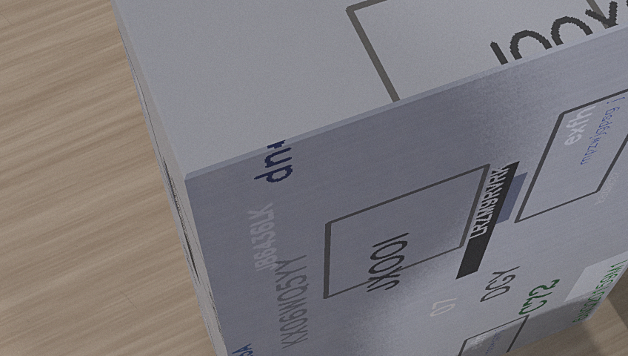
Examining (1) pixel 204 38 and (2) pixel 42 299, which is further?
(2) pixel 42 299

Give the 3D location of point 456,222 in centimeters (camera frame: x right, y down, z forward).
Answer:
(3.8, 1.2, 26.1)

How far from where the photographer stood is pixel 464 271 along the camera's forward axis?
0.299 metres

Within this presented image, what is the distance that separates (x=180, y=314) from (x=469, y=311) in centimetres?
14.3

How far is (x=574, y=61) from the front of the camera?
8.16 inches

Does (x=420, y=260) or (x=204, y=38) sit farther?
(x=420, y=260)

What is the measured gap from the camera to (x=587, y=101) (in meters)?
0.228

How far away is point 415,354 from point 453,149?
0.513 ft

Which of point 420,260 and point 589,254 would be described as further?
point 589,254

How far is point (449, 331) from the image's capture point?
1.155ft

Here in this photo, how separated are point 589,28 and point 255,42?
69 millimetres

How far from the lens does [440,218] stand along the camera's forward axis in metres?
0.254

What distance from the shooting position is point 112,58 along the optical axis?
48.9 cm

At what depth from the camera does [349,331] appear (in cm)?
30.6

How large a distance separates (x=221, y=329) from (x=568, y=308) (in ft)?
0.599

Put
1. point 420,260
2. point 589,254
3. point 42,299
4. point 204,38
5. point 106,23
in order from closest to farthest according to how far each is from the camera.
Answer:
point 204,38 < point 420,260 < point 589,254 < point 42,299 < point 106,23

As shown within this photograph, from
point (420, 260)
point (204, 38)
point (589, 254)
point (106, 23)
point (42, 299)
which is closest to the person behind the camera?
point (204, 38)

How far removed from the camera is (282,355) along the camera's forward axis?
300 mm

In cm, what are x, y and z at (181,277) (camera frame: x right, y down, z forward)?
(-5.9, 4.4, 43.4)

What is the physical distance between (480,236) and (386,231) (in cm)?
4.3

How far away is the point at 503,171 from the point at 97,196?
0.256 metres

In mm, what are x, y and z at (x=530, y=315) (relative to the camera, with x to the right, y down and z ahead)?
(84, 53, 378)

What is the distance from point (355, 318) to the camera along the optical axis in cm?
29.7
